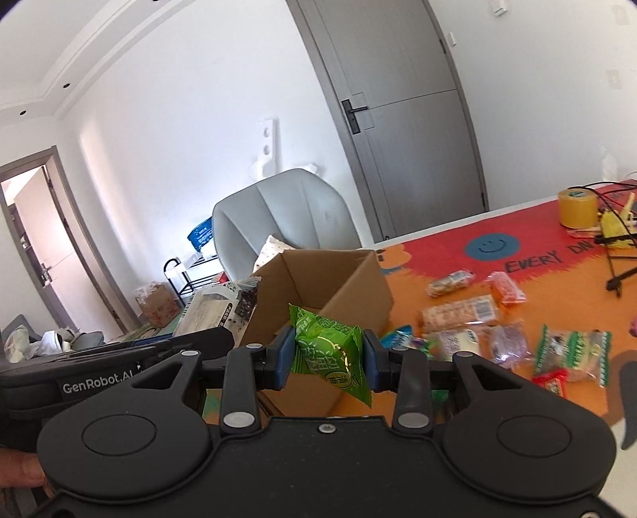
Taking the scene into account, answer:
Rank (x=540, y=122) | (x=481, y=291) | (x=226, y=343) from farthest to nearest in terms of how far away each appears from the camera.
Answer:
(x=540, y=122)
(x=481, y=291)
(x=226, y=343)

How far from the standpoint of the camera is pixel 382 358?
0.098 meters

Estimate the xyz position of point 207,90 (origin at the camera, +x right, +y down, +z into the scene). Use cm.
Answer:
(-82.4, -119.1, 168.6)

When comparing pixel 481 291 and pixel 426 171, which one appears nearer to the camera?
pixel 481 291

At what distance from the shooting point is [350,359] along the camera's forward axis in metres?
0.118

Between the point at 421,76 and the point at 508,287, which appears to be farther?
the point at 421,76

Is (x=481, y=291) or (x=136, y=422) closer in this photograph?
(x=136, y=422)

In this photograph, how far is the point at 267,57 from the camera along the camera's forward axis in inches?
61.56

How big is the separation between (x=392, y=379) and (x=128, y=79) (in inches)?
106.08

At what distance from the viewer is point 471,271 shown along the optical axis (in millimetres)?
390

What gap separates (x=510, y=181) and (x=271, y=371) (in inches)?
66.50

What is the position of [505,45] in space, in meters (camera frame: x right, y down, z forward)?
(0.741, -0.905, 0.816)

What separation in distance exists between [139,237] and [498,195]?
2.819 meters

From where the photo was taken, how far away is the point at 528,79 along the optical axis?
31.11 inches

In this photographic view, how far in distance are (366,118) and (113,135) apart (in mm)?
2057

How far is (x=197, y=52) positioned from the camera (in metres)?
1.555

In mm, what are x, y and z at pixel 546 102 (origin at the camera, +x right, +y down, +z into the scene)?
(809, -593, 754)

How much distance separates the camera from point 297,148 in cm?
182.6

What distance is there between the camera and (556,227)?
1.290 feet

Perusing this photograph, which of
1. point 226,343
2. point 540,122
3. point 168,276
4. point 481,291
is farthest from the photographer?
point 168,276

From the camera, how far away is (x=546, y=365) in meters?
0.198

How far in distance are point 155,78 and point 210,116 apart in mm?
620

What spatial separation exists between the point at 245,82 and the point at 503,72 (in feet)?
5.027
